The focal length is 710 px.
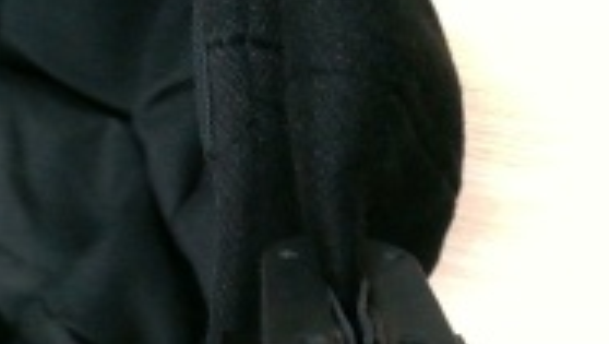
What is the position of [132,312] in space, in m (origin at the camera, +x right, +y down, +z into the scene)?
(-0.065, 0.054, 0.264)

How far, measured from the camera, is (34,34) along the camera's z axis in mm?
259

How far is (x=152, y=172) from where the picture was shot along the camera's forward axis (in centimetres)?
26.0

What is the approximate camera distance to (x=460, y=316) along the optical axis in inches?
10.27

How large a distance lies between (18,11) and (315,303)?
0.212 meters

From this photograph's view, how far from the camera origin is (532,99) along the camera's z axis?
25.2 centimetres

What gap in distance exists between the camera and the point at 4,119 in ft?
0.850

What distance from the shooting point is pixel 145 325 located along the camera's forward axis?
0.265 meters

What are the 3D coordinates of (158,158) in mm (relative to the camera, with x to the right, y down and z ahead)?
(-53, -4, 259)

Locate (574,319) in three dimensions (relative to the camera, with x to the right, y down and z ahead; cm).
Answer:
(9.7, 5.3, 25.6)

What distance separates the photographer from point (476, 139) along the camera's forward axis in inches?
10.05

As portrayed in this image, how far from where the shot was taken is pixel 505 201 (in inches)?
10.07

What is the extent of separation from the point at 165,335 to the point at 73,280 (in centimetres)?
4.1

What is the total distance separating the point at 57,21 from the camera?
0.257 metres
